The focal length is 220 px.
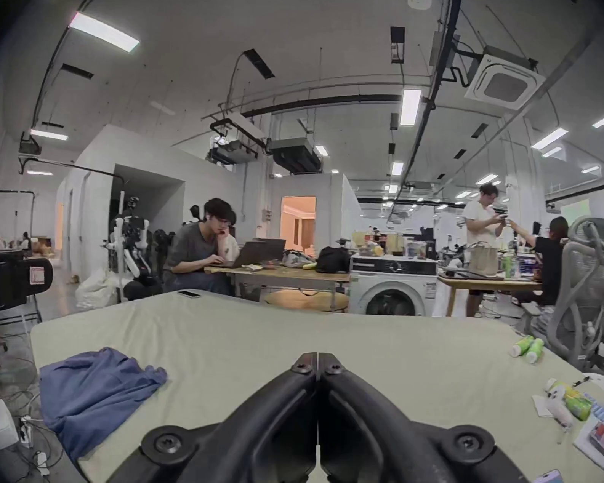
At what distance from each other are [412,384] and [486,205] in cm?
229.2

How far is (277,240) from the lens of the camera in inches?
69.38

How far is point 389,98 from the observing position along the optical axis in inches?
126.38

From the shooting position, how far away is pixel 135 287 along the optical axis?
224.2cm

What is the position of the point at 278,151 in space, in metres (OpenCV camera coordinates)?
(-0.634, -2.359, 5.374)

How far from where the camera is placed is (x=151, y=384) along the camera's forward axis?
0.348 metres

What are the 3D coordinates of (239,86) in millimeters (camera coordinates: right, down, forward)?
(-1788, -4372, 4976)

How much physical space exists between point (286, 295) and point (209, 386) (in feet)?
4.822

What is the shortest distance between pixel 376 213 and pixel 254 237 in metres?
4.764

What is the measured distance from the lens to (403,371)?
1.591ft

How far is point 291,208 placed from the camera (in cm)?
678.7

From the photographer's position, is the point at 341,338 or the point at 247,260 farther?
the point at 247,260

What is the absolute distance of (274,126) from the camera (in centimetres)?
617.4

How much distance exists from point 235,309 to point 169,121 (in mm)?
7860

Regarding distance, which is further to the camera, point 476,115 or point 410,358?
point 476,115

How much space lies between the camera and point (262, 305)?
116.6 cm

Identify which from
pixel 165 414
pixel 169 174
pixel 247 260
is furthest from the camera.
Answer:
pixel 169 174

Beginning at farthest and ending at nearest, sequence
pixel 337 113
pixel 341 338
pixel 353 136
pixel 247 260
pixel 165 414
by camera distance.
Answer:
pixel 353 136, pixel 337 113, pixel 247 260, pixel 341 338, pixel 165 414

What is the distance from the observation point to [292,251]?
5.323 feet

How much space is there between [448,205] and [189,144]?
9.818 metres

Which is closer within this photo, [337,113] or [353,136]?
[337,113]

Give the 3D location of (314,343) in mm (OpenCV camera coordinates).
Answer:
(40, 356, 704)

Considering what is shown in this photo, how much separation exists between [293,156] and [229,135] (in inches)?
76.38
